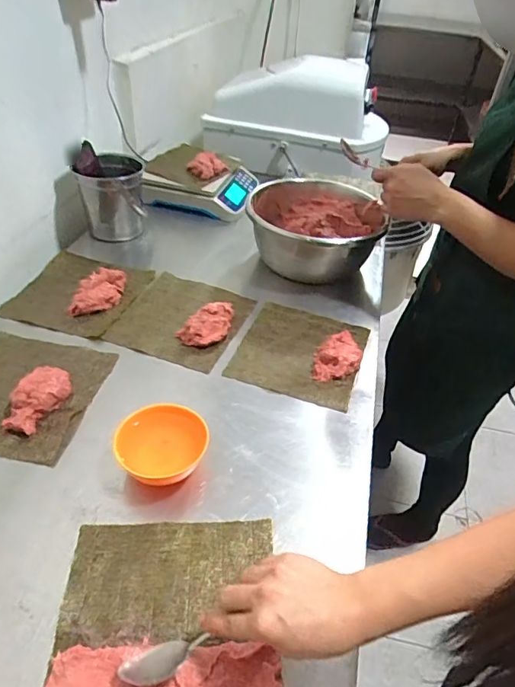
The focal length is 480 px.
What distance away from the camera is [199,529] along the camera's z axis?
51.7 cm

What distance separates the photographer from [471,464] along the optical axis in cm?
153.7

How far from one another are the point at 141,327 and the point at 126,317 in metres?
0.038

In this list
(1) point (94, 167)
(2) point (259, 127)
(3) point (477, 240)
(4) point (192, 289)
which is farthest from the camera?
(2) point (259, 127)

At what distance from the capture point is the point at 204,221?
107.2 centimetres

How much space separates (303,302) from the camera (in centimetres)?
85.0

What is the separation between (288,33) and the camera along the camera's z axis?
7.285 feet

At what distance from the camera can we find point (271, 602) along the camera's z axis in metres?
0.362

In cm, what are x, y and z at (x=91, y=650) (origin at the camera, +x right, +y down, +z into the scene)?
(-14.4, 26.7, 41.4)

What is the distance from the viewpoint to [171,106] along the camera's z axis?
1.338 meters

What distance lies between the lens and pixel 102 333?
753mm

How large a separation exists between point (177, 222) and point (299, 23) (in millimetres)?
1738

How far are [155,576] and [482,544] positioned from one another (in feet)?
1.022

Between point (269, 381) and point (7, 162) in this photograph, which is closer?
point (269, 381)

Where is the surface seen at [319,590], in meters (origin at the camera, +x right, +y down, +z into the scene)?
(0.049, 0.195, 0.370)

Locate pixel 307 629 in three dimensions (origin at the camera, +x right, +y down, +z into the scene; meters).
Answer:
(0.037, 0.214, 0.351)

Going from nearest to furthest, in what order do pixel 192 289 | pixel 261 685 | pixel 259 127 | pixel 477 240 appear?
pixel 261 685
pixel 477 240
pixel 192 289
pixel 259 127

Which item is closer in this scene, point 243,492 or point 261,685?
point 261,685

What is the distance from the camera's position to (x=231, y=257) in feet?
3.204

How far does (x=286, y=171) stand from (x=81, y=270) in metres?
0.752

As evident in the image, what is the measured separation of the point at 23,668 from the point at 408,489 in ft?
4.111

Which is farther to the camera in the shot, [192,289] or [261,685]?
[192,289]

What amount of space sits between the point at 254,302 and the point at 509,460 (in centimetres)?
118.1
